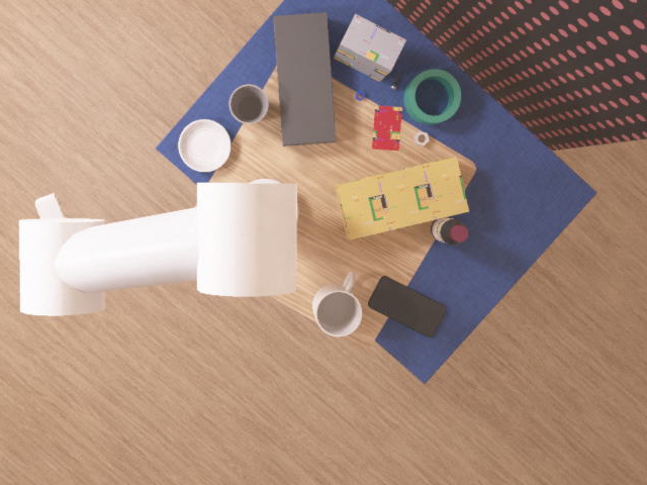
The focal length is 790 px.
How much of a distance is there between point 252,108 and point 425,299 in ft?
1.684

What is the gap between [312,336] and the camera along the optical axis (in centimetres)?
237.0

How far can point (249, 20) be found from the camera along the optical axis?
2.290 m

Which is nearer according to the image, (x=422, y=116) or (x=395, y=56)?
(x=395, y=56)

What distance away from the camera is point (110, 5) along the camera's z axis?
226.0 cm

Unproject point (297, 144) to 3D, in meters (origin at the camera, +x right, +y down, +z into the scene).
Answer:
(-0.051, -0.192, 1.544)

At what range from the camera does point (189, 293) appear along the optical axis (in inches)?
91.94

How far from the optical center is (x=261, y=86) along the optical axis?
154.7 centimetres

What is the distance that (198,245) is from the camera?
0.776 metres

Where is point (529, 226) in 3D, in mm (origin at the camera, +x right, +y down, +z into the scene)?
(413, -31, 1603)

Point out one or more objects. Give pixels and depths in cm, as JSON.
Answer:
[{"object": "box", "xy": [369, 49], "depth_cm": 140.6}, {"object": "card", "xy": [386, 127], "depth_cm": 156.8}, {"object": "bowl", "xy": [204, 146], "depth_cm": 154.3}]

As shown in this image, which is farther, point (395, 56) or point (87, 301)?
point (395, 56)

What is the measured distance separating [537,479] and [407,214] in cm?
131.1

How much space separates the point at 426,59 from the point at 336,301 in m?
0.513

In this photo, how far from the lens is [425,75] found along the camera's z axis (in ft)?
4.984

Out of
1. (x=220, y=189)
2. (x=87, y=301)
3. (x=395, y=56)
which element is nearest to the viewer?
(x=220, y=189)

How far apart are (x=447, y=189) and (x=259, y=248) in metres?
0.837

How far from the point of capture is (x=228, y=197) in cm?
74.1
